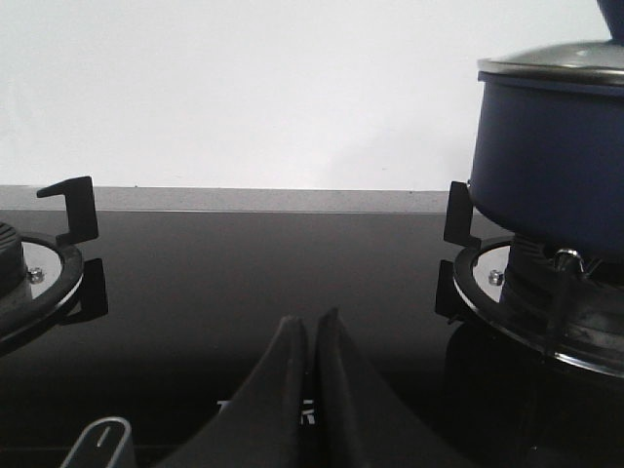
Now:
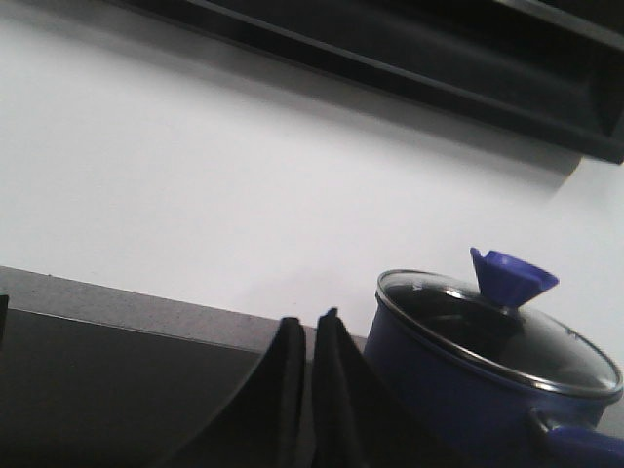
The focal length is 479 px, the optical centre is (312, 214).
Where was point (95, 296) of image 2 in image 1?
[182, 196]
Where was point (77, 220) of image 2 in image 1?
[146, 124]
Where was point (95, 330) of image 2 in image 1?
[189, 219]
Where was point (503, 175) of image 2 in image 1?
out of view
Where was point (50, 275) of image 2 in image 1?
[136, 186]
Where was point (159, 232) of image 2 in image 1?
[228, 119]
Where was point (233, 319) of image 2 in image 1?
[323, 195]
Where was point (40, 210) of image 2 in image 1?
[109, 120]
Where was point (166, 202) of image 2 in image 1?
[226, 84]
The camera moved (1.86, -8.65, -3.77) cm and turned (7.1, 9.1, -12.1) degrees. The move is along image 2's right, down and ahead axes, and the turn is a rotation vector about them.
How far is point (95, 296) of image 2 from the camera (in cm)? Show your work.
Same point in image 1: (182, 196)
Lens distortion: small
With the camera's turn undone = (182, 196) rotated by (-7.1, -9.1, 12.1) degrees = (97, 219)
Disparity in y = 219 - 296 = -77 px
Pixels from centre = 219 - 214 = 5 px
Depth = (focal length * move down - pixels from centre * move ahead) / disparity = (479 * (-8.65) - 5 * (-3.77)) / (-77) = (-4143.35 - (-18.85)) / (-77) = -4124.5 / (-77) = 53.6 cm
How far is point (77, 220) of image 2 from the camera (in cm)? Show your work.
Same point in image 1: (146, 124)
Lens distortion: small
With the camera's turn undone = (146, 124) rotated by (-7.1, -9.1, 12.1) degrees = (78, 138)
Disparity in y = 138 - 220 = -82 px
Pixels from centre = 138 - 214 = -76 px
Depth = (focal length * move down - pixels from centre * move ahead) / disparity = (479 * (-8.65) - (-76) * (-3.77)) / (-82) = (-4143.35 - 286.52) / (-82) = -4429.87 / (-82) = 54.0 cm
